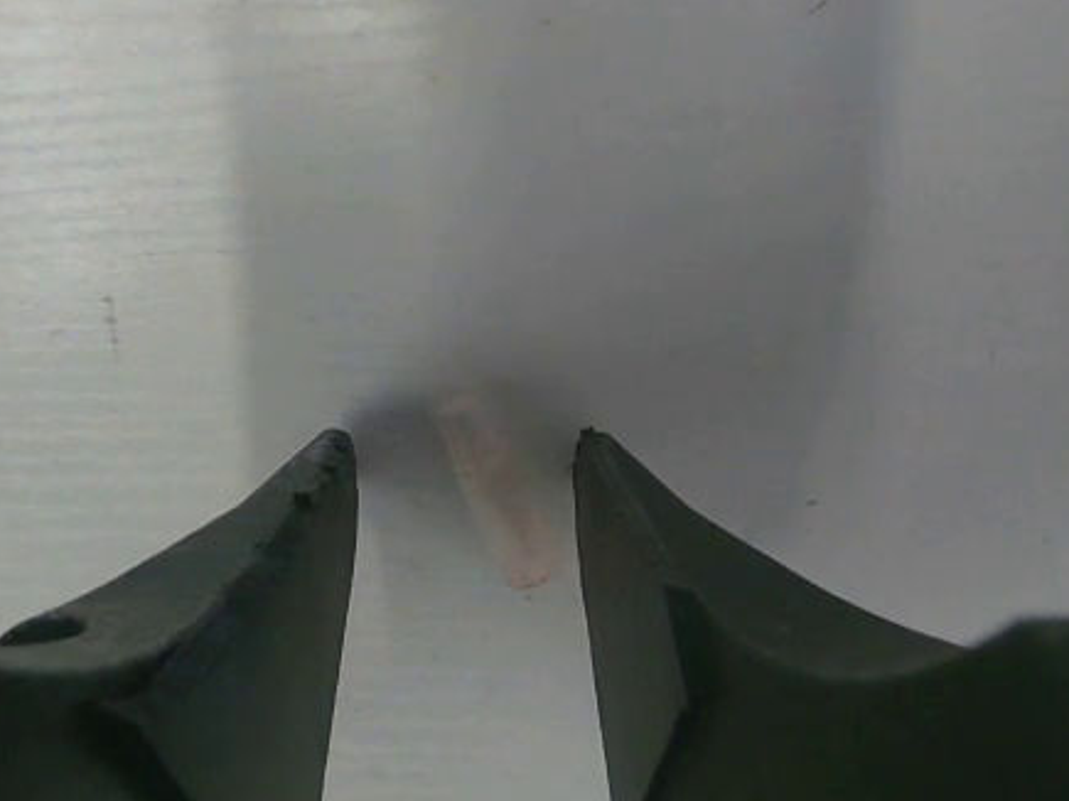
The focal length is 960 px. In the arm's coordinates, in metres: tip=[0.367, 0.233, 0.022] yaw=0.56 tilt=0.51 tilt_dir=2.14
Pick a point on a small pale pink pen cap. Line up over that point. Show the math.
Small pale pink pen cap: at (492, 487)
Spot straight below the gripper: (466, 445)
Gap right in the picture ≈ 0.005 m
Gap up in the picture ≈ -0.008 m
Picture right, in the arm's axes = (cos(yaw), sin(yaw)) = (cos(0.56), sin(0.56)) = (0.847, 0.531)
Picture up, in the arm's axes = (-sin(yaw), cos(yaw)) = (-0.531, 0.847)
Move = gap right × picture right + gap up × picture up = 0.005 × (0.847, 0.531) + (-0.008) × (-0.531, 0.847) = (0.008, -0.004) m
New position = tip + move = (0.367, 0.233) + (0.008, -0.004) = (0.375, 0.229) m
Distance to move = √(0.008² + (-0.004)²) = 0.009 m
Lined up already (within 0.02 m)? 0.009 < 0.02, so yes
